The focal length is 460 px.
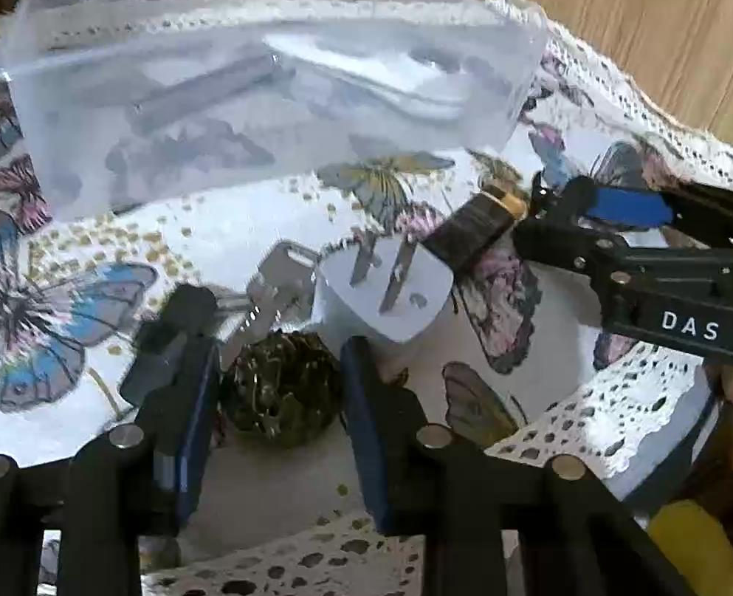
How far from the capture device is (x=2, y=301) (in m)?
0.12

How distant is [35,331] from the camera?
122mm

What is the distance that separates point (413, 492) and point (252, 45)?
0.466ft

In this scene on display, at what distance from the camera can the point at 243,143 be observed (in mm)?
169

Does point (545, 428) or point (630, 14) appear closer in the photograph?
point (545, 428)

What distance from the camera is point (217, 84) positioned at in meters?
0.14

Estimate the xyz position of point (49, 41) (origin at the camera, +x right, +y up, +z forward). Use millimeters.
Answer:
(-207, 169, 212)

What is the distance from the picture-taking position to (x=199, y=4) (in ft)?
0.80

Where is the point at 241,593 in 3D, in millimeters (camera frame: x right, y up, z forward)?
(-27, -77, 95)

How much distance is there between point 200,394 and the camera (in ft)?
0.29

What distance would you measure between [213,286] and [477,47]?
0.16m

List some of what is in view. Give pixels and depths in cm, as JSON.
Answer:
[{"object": "dark pinecone", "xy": [281, 387], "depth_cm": 11.3}, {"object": "silver key", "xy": [274, 287], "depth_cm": 15.8}, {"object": "white plug adapter", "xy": [384, 295], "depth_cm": 13.3}]

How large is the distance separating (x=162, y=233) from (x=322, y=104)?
8.3 centimetres

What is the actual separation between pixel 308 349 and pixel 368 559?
6.1cm

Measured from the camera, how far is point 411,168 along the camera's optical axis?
0.22 m

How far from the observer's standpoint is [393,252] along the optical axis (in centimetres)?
14.5

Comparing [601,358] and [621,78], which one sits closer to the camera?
[601,358]

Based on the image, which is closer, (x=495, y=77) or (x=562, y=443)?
(x=562, y=443)
